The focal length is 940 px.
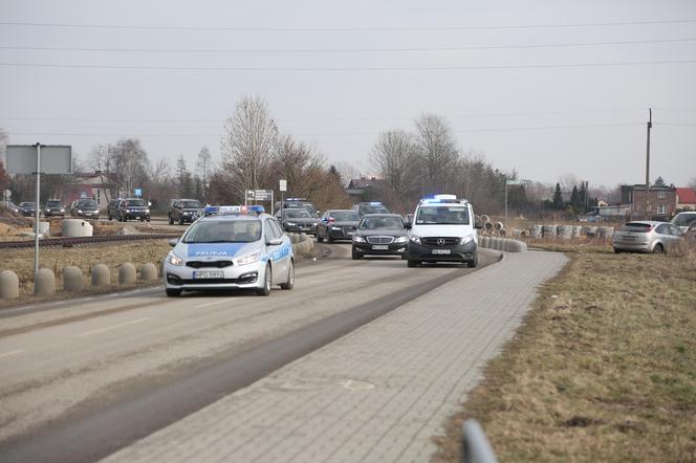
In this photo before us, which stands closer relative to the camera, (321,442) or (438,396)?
(321,442)

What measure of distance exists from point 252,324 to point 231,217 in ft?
20.1

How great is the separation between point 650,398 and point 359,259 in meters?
25.0

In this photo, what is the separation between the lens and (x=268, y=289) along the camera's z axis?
18000 mm

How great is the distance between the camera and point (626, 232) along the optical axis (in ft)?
131

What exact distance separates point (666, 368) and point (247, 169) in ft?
168

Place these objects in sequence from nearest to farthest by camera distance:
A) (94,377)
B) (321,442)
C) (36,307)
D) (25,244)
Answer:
(321,442) → (94,377) → (36,307) → (25,244)

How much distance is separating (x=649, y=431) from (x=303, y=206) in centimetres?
5218

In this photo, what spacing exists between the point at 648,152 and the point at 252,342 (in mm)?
53055

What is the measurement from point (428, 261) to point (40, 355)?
19.0 metres

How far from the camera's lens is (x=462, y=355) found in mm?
10258

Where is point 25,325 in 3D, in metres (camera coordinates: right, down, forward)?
(-4.54, 1.32, 13.28)

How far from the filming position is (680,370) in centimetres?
982

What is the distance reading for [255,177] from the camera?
57594mm

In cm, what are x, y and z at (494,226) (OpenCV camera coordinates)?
(906, -29, 5841)

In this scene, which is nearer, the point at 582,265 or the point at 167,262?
the point at 167,262

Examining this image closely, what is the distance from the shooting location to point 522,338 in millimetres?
11602

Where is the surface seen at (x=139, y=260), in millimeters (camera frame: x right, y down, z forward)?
(-6681, 926, 30281)

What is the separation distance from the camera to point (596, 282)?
21953 mm

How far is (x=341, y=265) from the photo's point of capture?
29344 millimetres

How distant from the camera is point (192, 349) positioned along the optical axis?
1077 cm

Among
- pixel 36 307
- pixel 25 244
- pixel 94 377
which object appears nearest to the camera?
pixel 94 377

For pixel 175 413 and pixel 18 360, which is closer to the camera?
pixel 175 413
